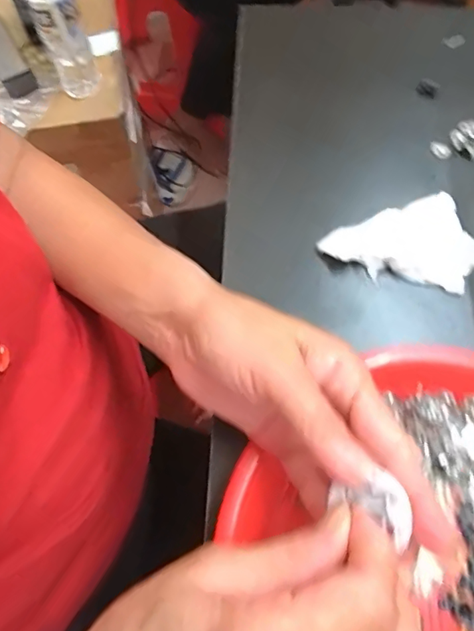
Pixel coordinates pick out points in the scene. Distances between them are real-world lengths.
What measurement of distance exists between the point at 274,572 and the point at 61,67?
77.6 cm

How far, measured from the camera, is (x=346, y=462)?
221mm

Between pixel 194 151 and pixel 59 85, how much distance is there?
50.2cm

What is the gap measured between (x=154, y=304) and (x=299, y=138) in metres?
0.605

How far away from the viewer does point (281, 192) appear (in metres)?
0.872

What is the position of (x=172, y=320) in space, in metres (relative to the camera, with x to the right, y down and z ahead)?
(-0.034, 0.002, 0.266)

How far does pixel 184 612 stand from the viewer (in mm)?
183

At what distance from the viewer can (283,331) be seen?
0.240 meters

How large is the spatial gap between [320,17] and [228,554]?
63.1cm

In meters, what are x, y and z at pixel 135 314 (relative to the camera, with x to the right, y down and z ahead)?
(-0.057, -0.001, 0.287)

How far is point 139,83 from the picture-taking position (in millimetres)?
1105

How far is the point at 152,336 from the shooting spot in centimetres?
27.9

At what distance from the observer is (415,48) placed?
55.7 cm

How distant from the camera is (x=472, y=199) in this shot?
38.7 centimetres

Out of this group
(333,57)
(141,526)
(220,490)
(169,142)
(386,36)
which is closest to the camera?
(220,490)

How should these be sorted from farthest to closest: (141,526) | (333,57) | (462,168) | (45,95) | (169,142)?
(169,142) → (45,95) → (333,57) → (141,526) → (462,168)

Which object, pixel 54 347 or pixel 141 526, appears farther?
pixel 141 526

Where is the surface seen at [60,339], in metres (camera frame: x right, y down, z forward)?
(-0.109, 0.014, 0.319)

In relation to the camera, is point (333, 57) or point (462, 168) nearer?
point (462, 168)

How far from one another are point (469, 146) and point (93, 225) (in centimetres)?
29.3

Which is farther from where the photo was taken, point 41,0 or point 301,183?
point 301,183

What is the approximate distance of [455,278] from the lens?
346mm

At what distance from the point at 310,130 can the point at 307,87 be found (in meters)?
0.072
